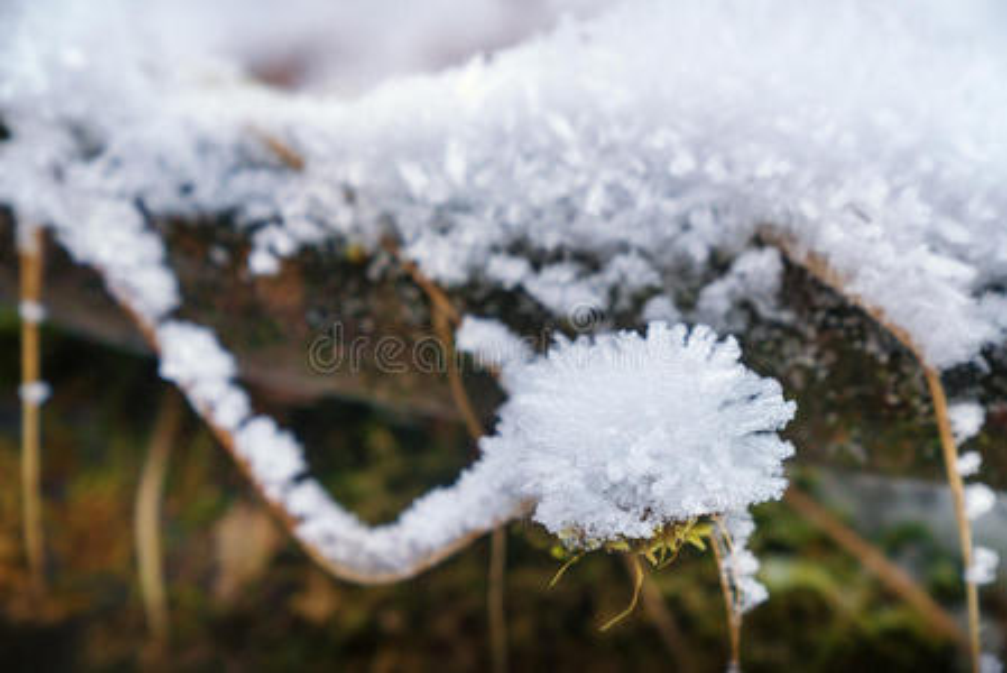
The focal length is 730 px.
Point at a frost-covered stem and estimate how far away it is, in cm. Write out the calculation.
Position in the image: (371, 537)
Edges: (124, 308), (442, 559)
Size in the image = sqrt((442 - 124)**2 + (559 - 308)**2) = 405 px
Actual size ~ 3.7 cm
Distance from the camera = focal length * actual size / size in the image = 730 * 3.7 / 405 = 6.7 cm
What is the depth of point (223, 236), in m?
0.071
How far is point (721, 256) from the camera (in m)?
0.059
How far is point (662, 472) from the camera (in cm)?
4.5
